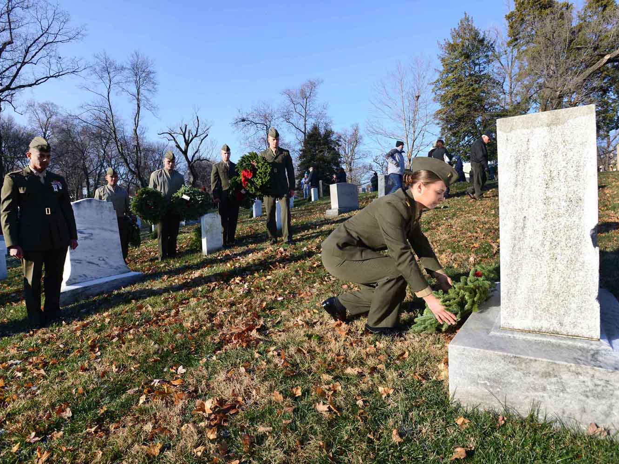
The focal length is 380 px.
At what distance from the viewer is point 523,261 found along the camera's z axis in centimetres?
235

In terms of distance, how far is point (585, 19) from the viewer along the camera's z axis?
18950 millimetres

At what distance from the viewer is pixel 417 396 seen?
2635 millimetres

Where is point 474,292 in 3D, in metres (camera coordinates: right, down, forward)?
(1.31, 0.48, 2.97)

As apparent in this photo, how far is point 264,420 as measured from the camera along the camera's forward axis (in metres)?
2.57

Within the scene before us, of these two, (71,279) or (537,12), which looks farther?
(537,12)

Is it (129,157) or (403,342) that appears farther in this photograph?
(129,157)

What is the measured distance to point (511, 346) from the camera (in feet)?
7.40

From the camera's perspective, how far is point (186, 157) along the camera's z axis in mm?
36099

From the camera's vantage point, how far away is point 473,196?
41.1ft

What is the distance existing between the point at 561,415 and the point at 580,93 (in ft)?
71.4

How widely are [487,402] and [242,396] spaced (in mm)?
1734

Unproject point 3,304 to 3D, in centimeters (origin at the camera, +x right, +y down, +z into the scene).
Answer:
(-566, 135, 709)

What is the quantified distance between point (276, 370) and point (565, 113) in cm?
278

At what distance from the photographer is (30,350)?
14.7 feet

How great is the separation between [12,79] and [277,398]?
25.8m

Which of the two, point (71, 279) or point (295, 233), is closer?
point (71, 279)

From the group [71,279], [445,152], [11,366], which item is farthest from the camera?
[445,152]

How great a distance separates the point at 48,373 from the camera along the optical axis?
12.5 ft

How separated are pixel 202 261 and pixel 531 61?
65.8 feet

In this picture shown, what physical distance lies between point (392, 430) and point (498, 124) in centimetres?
204

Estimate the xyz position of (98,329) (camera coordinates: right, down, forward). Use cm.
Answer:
(-271, 125, 489)

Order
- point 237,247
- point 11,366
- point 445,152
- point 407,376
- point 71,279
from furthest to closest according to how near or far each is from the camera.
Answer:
point 445,152
point 237,247
point 71,279
point 11,366
point 407,376
